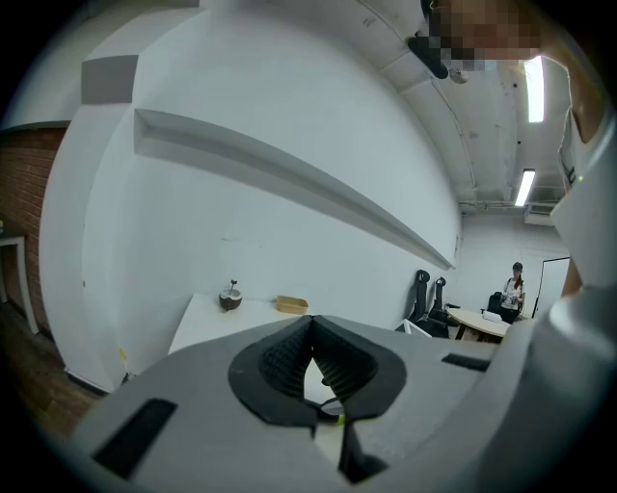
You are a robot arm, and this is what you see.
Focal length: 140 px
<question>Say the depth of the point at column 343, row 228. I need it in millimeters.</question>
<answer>About 1015 millimeters.</answer>
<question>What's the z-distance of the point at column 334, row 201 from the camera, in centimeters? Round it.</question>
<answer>About 95 centimeters.</answer>
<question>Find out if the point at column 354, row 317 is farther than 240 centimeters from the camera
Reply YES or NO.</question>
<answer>NO.</answer>
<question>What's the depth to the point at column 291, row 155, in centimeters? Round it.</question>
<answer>About 63 centimeters.</answer>
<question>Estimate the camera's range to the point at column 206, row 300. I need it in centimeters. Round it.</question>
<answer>About 56 centimeters.</answer>
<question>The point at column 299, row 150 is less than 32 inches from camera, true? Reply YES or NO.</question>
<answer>YES.</answer>
